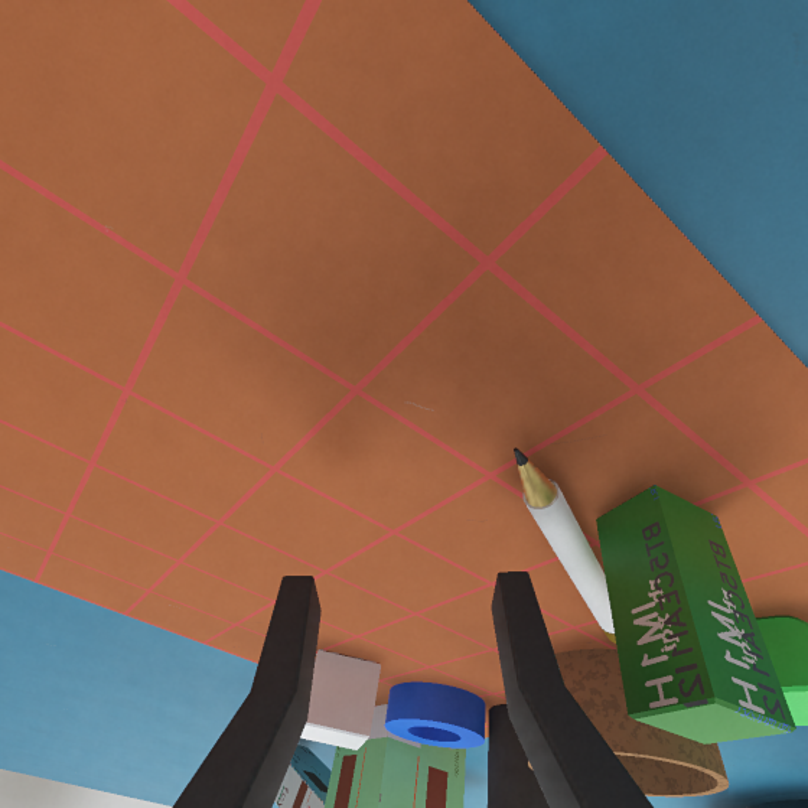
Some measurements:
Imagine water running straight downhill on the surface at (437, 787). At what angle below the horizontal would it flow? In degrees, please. 90
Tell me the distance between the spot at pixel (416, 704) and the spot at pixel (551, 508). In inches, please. 8.1
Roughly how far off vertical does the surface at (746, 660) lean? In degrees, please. 0
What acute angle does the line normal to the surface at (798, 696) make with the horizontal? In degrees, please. 88
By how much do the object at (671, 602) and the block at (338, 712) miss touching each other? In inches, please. 7.0
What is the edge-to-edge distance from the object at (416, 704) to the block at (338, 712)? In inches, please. 0.6
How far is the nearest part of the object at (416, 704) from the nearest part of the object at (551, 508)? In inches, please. 5.0
